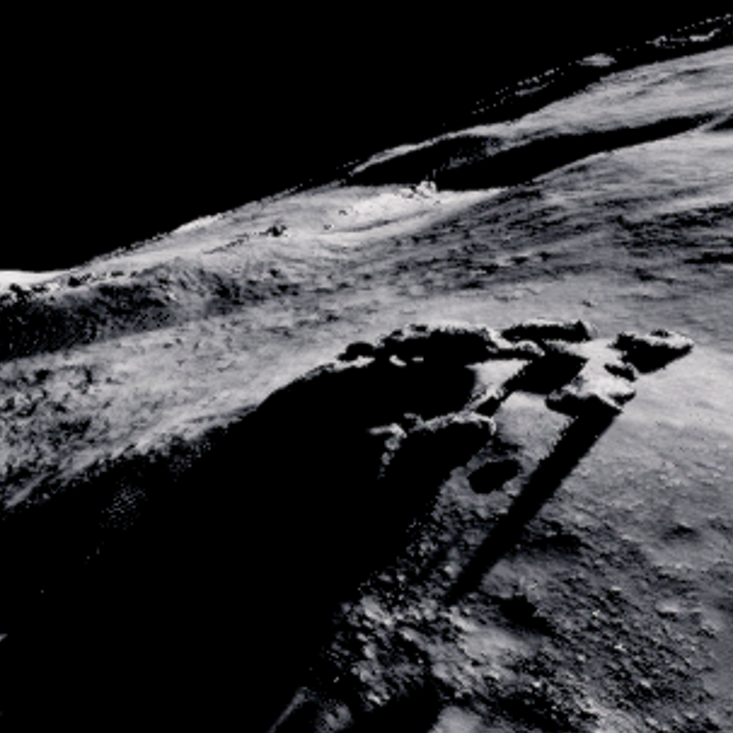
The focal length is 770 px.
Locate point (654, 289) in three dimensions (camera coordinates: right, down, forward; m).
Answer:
(6.27, -1.71, 16.22)

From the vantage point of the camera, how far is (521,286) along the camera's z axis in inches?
783

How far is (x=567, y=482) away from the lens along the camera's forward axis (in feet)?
32.7

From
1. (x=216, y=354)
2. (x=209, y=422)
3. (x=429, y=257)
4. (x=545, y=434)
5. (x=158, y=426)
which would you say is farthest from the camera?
(x=429, y=257)

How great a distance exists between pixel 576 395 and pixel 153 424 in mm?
11890

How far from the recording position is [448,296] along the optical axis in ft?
71.8

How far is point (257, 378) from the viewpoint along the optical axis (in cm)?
2028

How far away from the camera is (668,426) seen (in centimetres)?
1036

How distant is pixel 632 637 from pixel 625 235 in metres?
15.1

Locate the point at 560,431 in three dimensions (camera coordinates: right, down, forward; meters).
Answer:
(2.76, 0.86, 10.99)

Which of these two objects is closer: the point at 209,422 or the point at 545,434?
the point at 545,434

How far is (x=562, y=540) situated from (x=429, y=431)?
88.5 inches

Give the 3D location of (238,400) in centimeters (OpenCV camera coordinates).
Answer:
(-266, 58, 1732)

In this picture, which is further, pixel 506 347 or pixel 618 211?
pixel 618 211

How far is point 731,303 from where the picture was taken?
1411 cm

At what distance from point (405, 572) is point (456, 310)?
11.0 m

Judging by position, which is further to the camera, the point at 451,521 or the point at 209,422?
the point at 209,422

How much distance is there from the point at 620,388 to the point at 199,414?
10.0 metres

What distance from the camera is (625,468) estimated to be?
9871 millimetres

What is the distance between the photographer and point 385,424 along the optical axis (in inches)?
442

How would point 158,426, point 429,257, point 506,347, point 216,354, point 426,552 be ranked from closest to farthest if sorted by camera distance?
1. point 426,552
2. point 506,347
3. point 158,426
4. point 216,354
5. point 429,257

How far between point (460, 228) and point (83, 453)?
1954 centimetres

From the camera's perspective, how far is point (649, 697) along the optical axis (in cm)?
727
